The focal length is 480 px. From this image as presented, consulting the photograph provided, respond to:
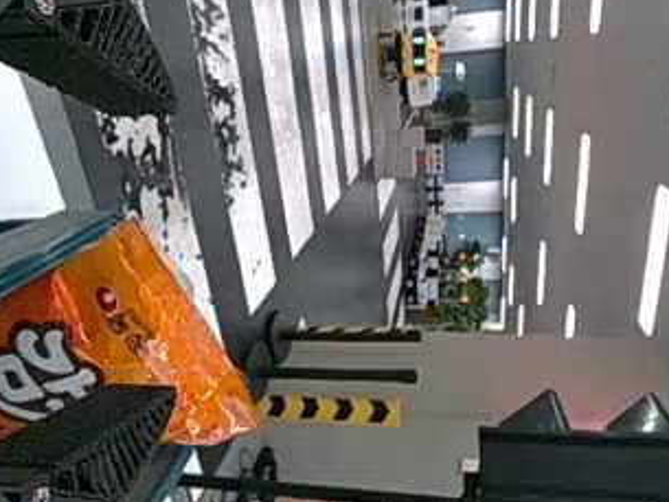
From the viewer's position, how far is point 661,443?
148.0 centimetres

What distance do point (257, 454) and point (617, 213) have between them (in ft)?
13.39

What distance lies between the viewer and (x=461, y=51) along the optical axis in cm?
1288.2

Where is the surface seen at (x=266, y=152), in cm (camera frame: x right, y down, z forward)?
(-40.2, -59.0, 285.2)

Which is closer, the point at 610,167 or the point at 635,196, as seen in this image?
the point at 635,196

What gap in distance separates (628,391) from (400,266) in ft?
20.74

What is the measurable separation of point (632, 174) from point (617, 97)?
88.6 cm

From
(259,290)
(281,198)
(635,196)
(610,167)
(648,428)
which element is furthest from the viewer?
(610,167)

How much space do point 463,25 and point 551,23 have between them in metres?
5.84

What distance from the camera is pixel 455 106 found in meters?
13.27

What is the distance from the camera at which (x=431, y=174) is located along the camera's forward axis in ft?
45.81

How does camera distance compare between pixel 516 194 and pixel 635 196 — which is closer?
pixel 635 196

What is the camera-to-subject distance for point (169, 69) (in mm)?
1897

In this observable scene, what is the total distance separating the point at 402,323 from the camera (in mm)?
9001

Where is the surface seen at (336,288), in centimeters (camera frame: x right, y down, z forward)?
(2.4, 34.3, 440.7)

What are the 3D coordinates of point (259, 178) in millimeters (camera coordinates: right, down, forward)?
(-425, -417, 2752)

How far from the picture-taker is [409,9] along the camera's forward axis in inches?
305.04

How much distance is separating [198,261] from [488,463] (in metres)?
1.40

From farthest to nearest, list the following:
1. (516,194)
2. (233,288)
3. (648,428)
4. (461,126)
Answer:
(461,126) → (516,194) → (233,288) → (648,428)

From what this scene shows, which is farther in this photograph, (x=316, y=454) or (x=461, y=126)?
(x=461, y=126)

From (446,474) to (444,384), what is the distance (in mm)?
468

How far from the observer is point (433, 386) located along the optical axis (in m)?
2.60

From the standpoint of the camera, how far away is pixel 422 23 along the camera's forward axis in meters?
8.02
